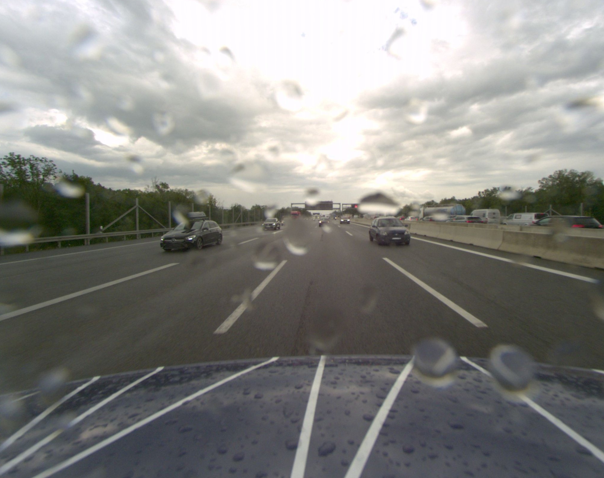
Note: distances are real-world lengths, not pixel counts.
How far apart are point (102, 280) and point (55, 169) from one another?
70382 millimetres

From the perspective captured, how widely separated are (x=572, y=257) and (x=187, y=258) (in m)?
13.6

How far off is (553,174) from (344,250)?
93.8 metres

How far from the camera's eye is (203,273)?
902 cm

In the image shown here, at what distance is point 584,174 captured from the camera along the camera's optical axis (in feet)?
221

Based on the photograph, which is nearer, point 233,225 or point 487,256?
point 487,256

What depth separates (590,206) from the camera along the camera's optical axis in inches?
2676

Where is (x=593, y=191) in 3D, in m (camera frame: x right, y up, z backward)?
(78.70, 12.60, -66.13)

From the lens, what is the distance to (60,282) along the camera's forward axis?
27.6 feet

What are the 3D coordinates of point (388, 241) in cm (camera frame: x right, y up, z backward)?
(531, -15, -1617)

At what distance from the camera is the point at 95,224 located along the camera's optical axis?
4946cm

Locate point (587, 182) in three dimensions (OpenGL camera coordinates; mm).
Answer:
(77663, 15120, -66746)

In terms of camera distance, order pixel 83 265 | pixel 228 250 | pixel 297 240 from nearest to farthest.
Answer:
pixel 83 265 < pixel 228 250 < pixel 297 240

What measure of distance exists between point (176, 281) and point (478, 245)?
1197 cm

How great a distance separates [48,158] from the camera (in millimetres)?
59070

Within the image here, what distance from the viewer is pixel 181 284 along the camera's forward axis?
7.50m

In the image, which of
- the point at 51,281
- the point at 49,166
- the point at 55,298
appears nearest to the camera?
the point at 55,298

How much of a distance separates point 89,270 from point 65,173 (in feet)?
225

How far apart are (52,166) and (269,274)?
7346cm

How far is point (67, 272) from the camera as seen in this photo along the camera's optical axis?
1002cm

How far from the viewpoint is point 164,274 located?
8.98m

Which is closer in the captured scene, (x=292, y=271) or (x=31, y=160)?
(x=292, y=271)

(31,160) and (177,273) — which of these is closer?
(177,273)
